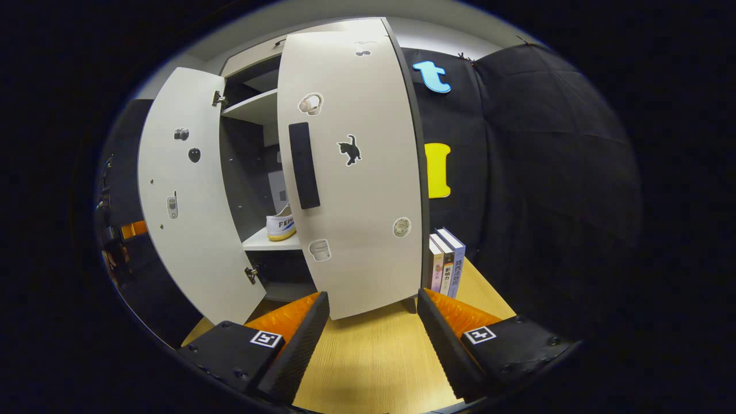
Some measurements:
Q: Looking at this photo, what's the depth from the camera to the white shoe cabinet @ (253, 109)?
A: 389 millimeters.
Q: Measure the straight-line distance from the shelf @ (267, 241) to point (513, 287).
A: 1176 millimeters.
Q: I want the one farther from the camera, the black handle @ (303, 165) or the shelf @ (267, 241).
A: The shelf.
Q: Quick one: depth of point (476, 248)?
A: 987 millimeters.
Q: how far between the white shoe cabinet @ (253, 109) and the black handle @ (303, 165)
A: 382 millimeters.
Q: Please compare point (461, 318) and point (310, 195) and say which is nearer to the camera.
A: Point (461, 318).
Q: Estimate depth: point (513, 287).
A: 696 millimeters.
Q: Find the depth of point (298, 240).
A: 434 millimeters.
